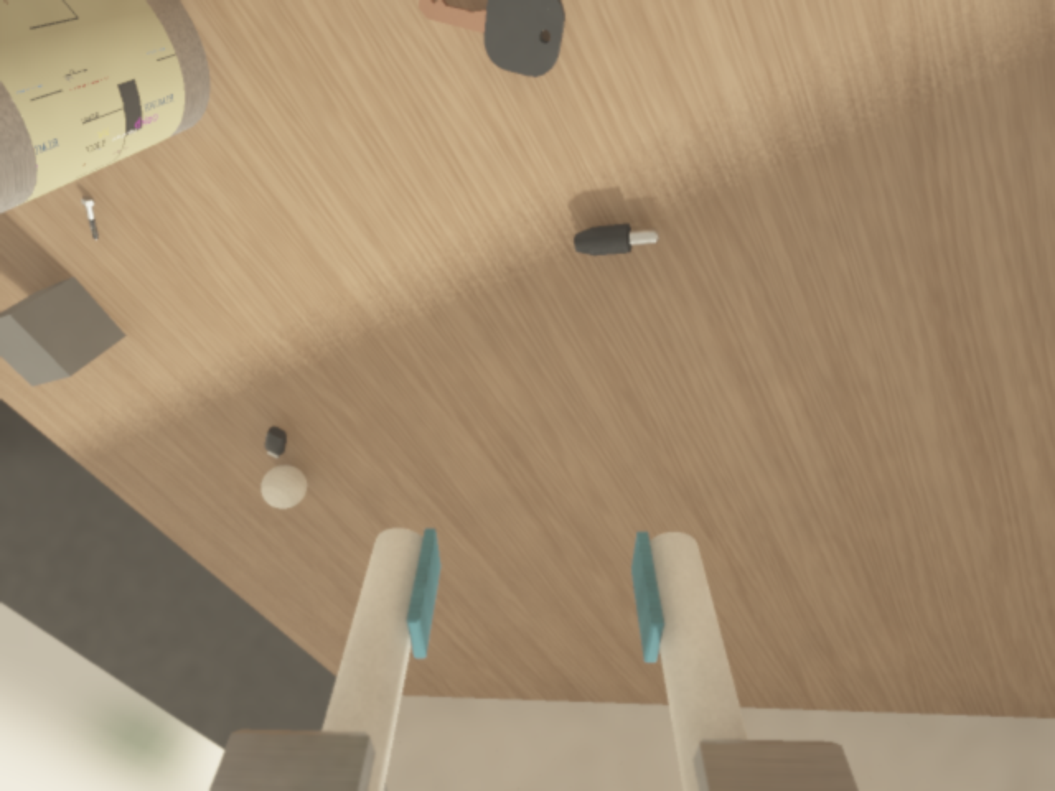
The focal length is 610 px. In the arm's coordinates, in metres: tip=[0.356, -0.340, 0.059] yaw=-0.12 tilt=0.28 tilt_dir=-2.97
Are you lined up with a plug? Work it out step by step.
Plug: at (612, 239)
Going straight down, the gripper lands at: (637, 249)
Error right in the picture: about -0.009 m
Error up in the picture: about 0.008 m
Picture right, in the arm's axes = (cos(yaw), sin(yaw)) = (cos(-0.12), sin(-0.12)) = (0.993, -0.120)
Picture up, in the arm's axes = (-sin(yaw), cos(yaw)) = (0.120, 0.993)
Move = error right * picture right + error up * picture up = -0.009 * (0.993, -0.120) + 0.008 * (0.120, 0.993) = (-0.008, 0.009) m
New position = tip + move = (0.356, -0.340) + (-0.008, 0.009) = (0.348, -0.331) m
Length of the move = sqrt((-0.008)^2 + 0.009^2) = 0.012 m
Lined up (within 0.02 m)? 0.012 < 0.02, so yes
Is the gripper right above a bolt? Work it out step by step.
Bolt: at (91, 218)
Going straight down, the gripper lands at: (637, 249)
Error right in the picture: about -0.274 m
Error up in the picture: about -0.021 m, after correcting for the viewing angle (in raw pixels, the point is above the landing spot)
Picture right, in the arm's axes = (cos(yaw), sin(yaw)) = (cos(-0.12), sin(-0.12)) = (0.993, -0.120)
Picture up, in the arm's axes = (-sin(yaw), cos(yaw)) = (0.120, 0.993)
Move = error right * picture right + error up * picture up = -0.274 * (0.993, -0.120) + (-0.021) * (0.120, 0.993) = (-0.275, 0.012) m
New position = tip + move = (0.356, -0.340) + (-0.275, 0.012) = (0.081, -0.328) m
Length of the move = sqrt((-0.275)^2 + 0.012^2) = 0.275 m
Lined up (within 0.02 m)? 0.275 >= 0.02, so no
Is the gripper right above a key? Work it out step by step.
Key: at (510, 30)
Going straight down, the gripper lands at: (637, 249)
Error right in the picture: about -0.050 m
Error up in the picture: about 0.073 m
Picture right, in the arm's axes = (cos(yaw), sin(yaw)) = (cos(-0.12), sin(-0.12)) = (0.993, -0.120)
Picture up, in the arm's axes = (-sin(yaw), cos(yaw)) = (0.120, 0.993)
Move = error right * picture right + error up * picture up = -0.050 * (0.993, -0.120) + 0.073 * (0.120, 0.993) = (-0.041, 0.078) m
New position = tip + move = (0.356, -0.340) + (-0.041, 0.078) = (0.315, -0.262) m
Length of the move = sqrt((-0.041)^2 + 0.078^2) = 0.088 m
Lined up (within 0.02 m)? 0.088 >= 0.02, so no
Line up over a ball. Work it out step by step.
Ball: at (284, 486)
Going straight down, the gripper lands at: (637, 249)
Error right in the picture: about -0.200 m
Error up in the picture: about -0.184 m
Picture right, in the arm's axes = (cos(yaw), sin(yaw)) = (cos(-0.12), sin(-0.12)) = (0.993, -0.120)
Picture up, in the arm's axes = (-sin(yaw), cos(yaw)) = (0.120, 0.993)
Move = error right * picture right + error up * picture up = -0.200 * (0.993, -0.120) + (-0.184) * (0.120, 0.993) = (-0.221, -0.159) m
New position = tip + move = (0.356, -0.340) + (-0.221, -0.159) = (0.135, -0.499) m
Length of the move = sqrt((-0.221)^2 + (-0.159)^2) = 0.272 m
Lined up to begin with (within 0.02 m)? 0.272 >= 0.02, so no
